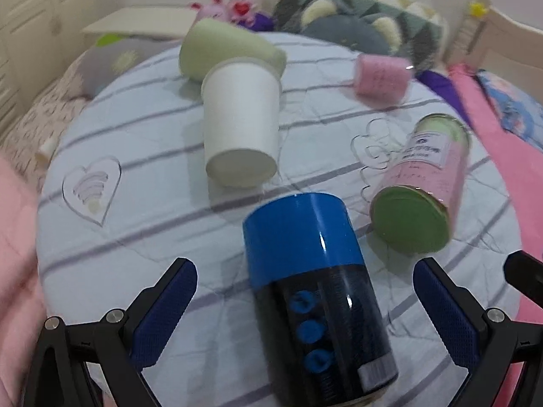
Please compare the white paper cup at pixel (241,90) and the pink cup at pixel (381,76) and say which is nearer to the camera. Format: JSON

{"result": "white paper cup"}

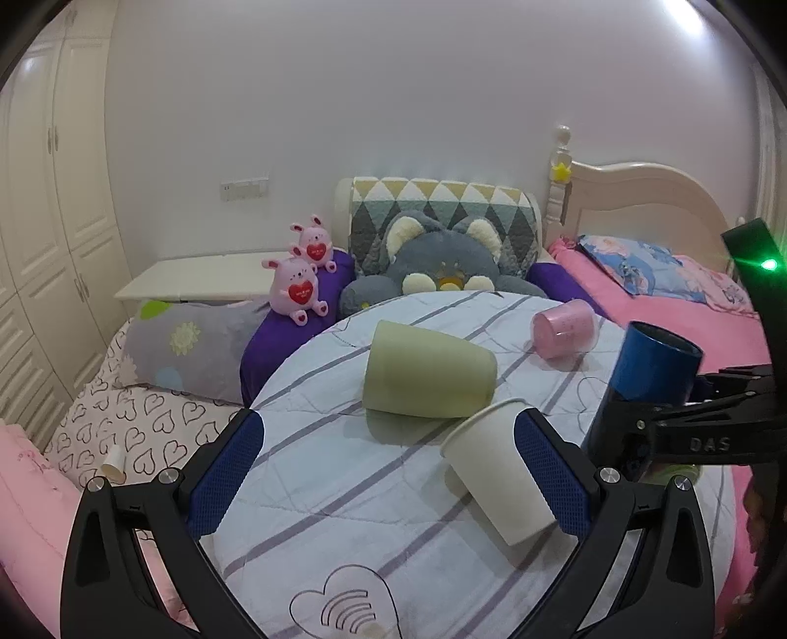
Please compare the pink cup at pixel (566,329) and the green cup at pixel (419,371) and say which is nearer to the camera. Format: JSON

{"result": "green cup"}

